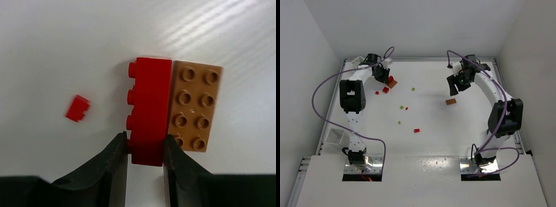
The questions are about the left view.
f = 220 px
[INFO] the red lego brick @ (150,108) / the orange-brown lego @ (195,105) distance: 4.1 cm
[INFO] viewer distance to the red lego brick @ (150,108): 12.9 cm
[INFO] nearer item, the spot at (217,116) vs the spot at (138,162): The spot at (138,162)
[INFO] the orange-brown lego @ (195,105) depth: 15.4 cm
